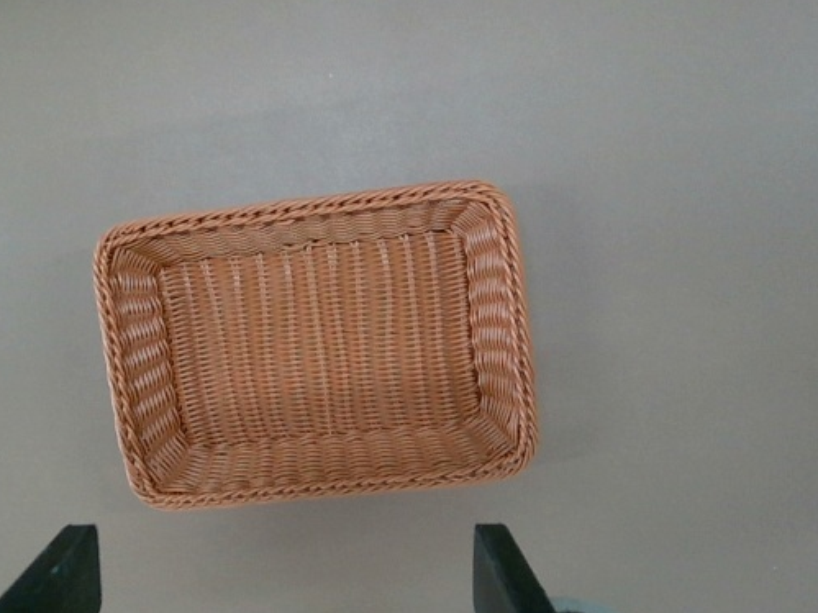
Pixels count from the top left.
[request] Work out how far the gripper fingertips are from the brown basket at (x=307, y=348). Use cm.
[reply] 41.1 cm
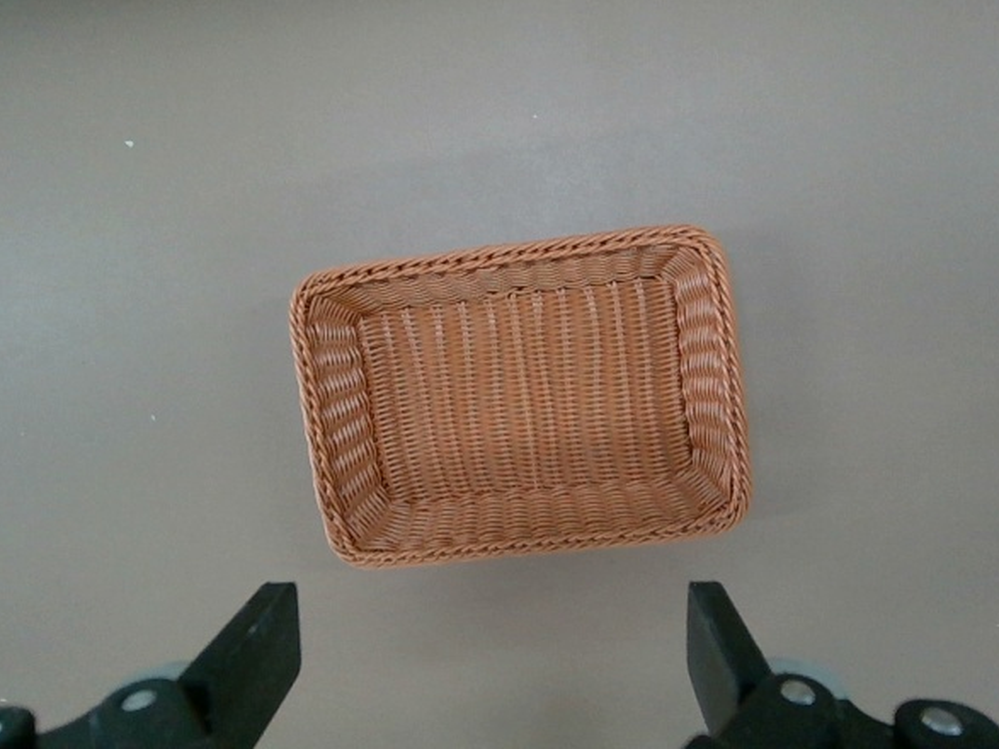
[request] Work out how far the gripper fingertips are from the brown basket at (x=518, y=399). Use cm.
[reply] 41.1 cm
